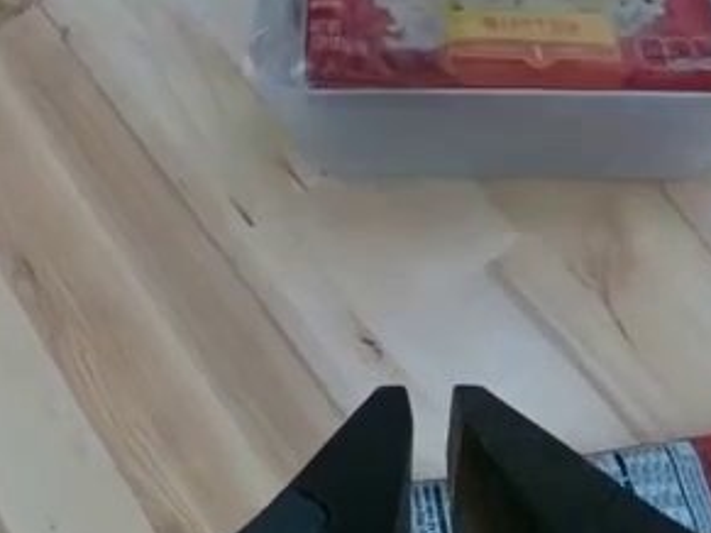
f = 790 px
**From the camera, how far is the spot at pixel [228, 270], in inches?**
12.4 in or so.

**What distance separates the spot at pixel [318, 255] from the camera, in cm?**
The camera is 31.5 cm from the spot at pixel [318, 255].

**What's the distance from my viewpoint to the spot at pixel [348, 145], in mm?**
The camera is 306 mm from the spot at pixel [348, 145].

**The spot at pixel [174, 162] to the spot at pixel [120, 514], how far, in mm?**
Around 145 mm, point to point.

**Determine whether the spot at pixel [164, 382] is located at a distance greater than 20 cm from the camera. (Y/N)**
Y

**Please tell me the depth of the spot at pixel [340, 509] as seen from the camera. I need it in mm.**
Its depth is about 69 mm.

